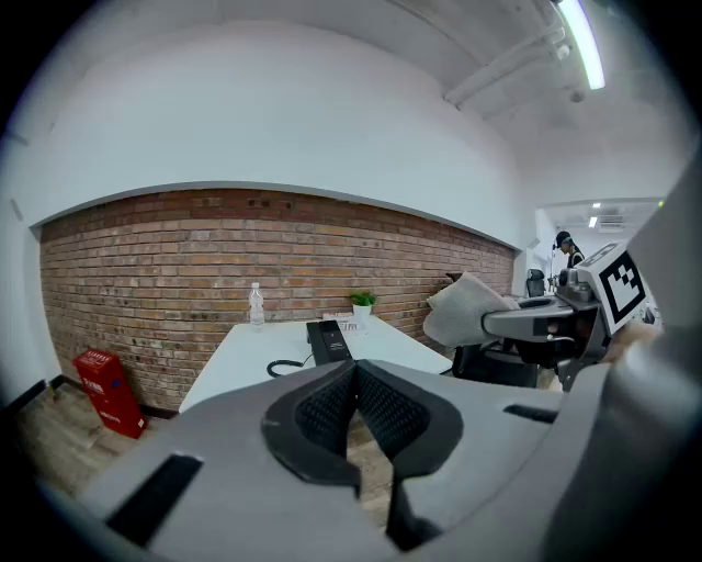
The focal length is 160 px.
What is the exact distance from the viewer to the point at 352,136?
0.743 meters

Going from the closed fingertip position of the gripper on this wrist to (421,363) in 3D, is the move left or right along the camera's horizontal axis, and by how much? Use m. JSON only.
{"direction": "right", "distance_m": 0.227}

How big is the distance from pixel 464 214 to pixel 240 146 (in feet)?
5.051

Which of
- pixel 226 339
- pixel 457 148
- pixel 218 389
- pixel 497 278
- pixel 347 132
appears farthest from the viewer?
pixel 497 278

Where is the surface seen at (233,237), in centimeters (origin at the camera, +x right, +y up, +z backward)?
(-60.5, 21.6, -71.8)

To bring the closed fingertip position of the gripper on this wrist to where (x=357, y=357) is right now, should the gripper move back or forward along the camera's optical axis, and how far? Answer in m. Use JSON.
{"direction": "forward", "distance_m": 0.444}

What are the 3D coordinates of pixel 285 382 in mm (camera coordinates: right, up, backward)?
(-35, -54, -75)

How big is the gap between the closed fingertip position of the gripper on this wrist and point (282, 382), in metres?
0.057

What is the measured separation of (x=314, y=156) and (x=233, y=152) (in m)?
0.386

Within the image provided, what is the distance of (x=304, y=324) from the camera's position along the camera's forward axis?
0.846 metres

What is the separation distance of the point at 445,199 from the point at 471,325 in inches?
47.10

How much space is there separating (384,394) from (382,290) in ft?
3.303

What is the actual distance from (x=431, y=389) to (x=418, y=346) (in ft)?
2.139

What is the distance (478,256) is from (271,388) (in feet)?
6.548

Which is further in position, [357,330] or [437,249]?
[437,249]

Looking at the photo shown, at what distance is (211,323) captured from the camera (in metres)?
0.704

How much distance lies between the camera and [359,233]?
0.970 metres

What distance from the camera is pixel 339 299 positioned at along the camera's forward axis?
962 millimetres

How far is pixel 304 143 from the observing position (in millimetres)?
660

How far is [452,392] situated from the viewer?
6.0cm

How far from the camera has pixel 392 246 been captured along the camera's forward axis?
106.5 centimetres

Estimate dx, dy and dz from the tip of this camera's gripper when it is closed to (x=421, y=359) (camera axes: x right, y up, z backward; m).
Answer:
(0.238, -0.229, -0.424)

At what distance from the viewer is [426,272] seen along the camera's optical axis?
120.4 centimetres

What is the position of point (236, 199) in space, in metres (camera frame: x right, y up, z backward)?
(-0.598, 0.418, -0.700)

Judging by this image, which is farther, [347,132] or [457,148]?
[457,148]

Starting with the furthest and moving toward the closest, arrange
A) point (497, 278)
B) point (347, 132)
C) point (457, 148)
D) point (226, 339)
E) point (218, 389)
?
point (497, 278)
point (457, 148)
point (347, 132)
point (226, 339)
point (218, 389)
